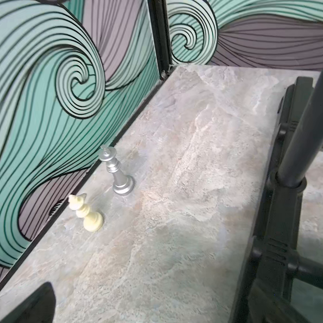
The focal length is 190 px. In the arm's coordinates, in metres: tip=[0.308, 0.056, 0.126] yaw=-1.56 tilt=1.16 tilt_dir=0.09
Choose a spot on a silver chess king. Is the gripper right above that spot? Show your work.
Silver chess king: at (117, 171)
Going straight down, the gripper lands at: (176, 317)
Gap right in the image ≈ -0.063 m
Gap up in the image ≈ 0.151 m
Image right, in the arm's axes = (cos(yaw), sin(yaw)) = (cos(-1.56), sin(-1.56)) = (0.011, -1.000)
Image up, in the arm's axes = (-sin(yaw), cos(yaw)) = (1.000, 0.011)
Move = gap right · image right + gap up · image up = -0.063 · (0.011, -1.000) + 0.151 · (1.000, 0.011) = (0.150, 0.065) m
New position = tip + move = (0.308, 0.056) + (0.150, 0.065) = (0.458, 0.121) m
Distance to move = √(0.150² + 0.065²) = 0.163 m
Lined up (within 0.02 m)? 0.163 ≥ 0.02, so no
